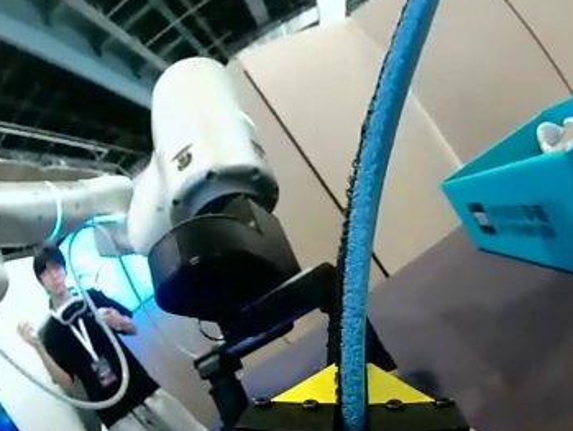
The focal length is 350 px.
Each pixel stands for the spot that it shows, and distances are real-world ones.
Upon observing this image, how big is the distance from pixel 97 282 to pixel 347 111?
176.7cm

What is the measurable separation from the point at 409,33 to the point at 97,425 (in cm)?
319.6

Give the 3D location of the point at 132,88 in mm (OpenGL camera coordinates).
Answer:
(-2473, 1965, -4766)

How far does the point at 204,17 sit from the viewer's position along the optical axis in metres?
4.601

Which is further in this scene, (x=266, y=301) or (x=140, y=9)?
(x=140, y=9)

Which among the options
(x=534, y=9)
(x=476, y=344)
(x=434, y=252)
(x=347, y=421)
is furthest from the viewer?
(x=534, y=9)

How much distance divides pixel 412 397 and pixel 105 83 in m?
5.331

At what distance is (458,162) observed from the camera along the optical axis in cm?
171.8

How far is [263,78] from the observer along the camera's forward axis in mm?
1599

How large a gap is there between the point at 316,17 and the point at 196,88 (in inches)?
234.42

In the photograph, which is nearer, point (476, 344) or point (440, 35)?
point (476, 344)

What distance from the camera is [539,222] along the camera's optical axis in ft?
1.001

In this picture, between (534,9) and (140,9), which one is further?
(140,9)

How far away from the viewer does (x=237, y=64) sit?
63.55 inches

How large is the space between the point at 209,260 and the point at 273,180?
0.388 feet

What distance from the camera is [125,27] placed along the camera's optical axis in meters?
3.900

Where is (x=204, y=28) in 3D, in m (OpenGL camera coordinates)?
(-1.421, 2.928, -4.832)

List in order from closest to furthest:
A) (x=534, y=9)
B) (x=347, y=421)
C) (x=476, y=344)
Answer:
(x=347, y=421), (x=476, y=344), (x=534, y=9)

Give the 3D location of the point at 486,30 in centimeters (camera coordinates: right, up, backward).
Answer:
(101.9, 103.9, -144.8)

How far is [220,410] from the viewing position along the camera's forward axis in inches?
8.43

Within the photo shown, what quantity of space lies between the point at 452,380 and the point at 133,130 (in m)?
6.711

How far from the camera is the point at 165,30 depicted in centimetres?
440.0

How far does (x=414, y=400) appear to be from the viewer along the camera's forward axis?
0.078 m
